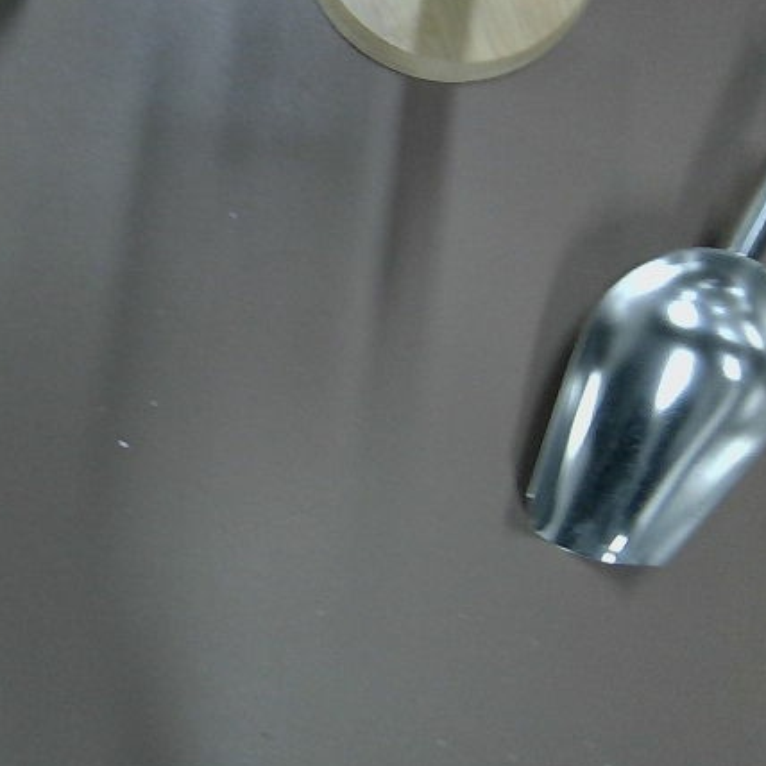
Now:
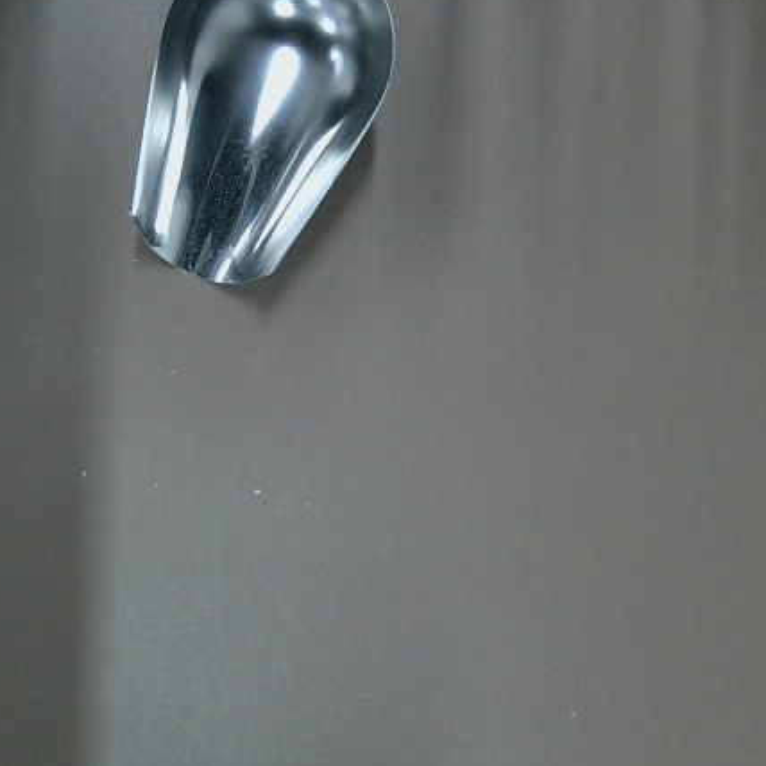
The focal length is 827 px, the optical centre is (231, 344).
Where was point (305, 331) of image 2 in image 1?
[667, 612]
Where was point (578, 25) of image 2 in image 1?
out of view
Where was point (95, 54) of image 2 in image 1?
[478, 327]
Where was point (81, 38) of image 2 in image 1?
[465, 311]
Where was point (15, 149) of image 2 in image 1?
[396, 412]
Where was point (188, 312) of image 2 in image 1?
[555, 584]
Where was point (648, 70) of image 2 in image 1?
out of view
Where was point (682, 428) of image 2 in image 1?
out of view
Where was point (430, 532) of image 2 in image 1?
out of view
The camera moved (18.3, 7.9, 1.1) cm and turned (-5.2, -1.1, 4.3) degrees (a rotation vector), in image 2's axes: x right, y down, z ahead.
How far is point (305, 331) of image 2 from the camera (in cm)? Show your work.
Match in image 1: (667, 612)
Lens distortion: small
Without the rotation = (667, 612) rotated by (5.2, 1.1, -4.3) degrees = (693, 500)
Disparity in x = 693 - 305 = 388 px
Pixels from centre = 693 - 231 = 462 px
Depth = (focal length * move right - pixels from centre * move ahead) / disparity = (827 * 18.3 - 462 * 1.1) / 388 = (15134.1 - 508.2) / 388 = 14625.9 / 388 = 37.7 cm
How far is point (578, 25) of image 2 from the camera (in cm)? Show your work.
Match in image 1: out of view, so can't triangulate
Depth ≈ 37.7 cm
